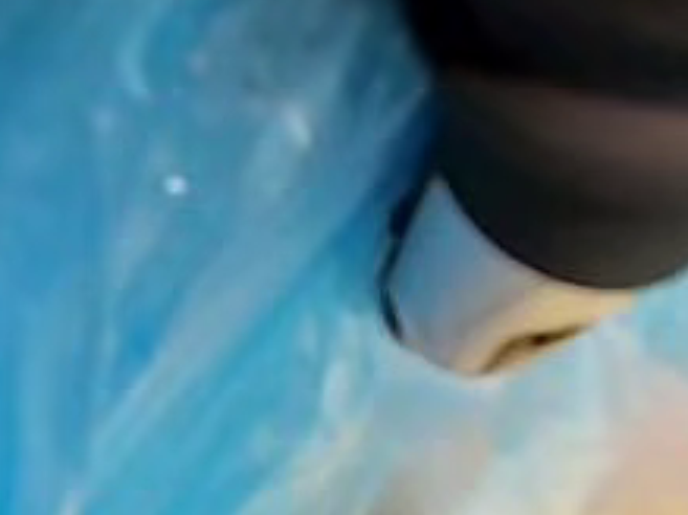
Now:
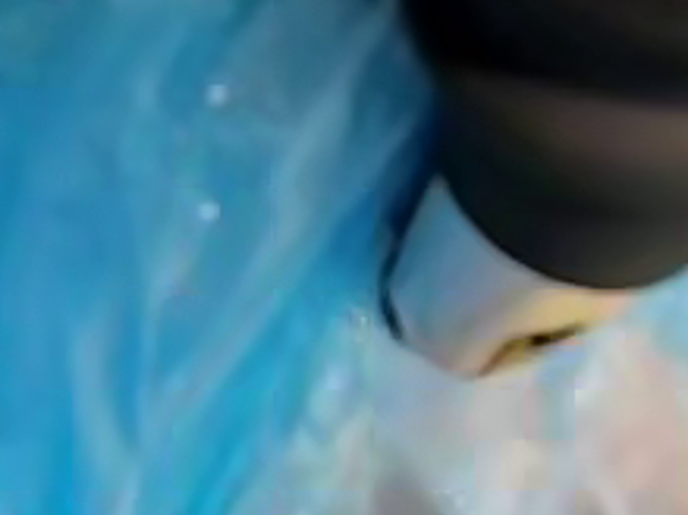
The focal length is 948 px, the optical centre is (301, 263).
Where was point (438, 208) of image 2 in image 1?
on the gripper
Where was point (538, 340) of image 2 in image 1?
on the gripper
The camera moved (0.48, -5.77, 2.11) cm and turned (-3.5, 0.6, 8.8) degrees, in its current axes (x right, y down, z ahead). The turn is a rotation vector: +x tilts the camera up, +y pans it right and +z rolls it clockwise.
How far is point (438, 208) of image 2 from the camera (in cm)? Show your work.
In image 1: it moves with the camera, so can't triangulate
Depth by eye ~ 9.2 cm
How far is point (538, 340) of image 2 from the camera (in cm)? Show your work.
In image 1: it moves with the camera, so can't triangulate
Depth by eye ~ 11.2 cm
